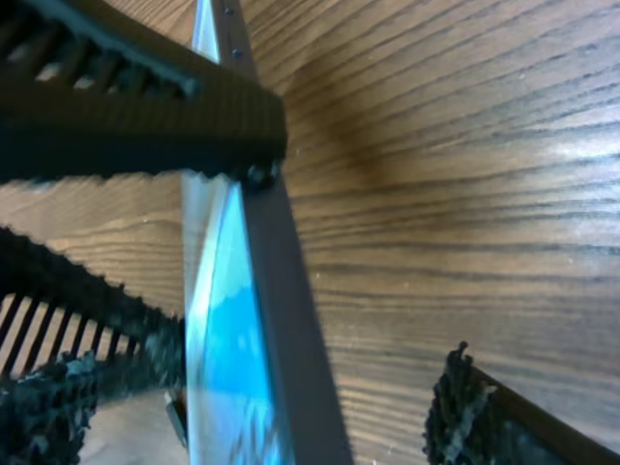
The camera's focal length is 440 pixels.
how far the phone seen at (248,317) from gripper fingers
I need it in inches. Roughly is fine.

~1 inch

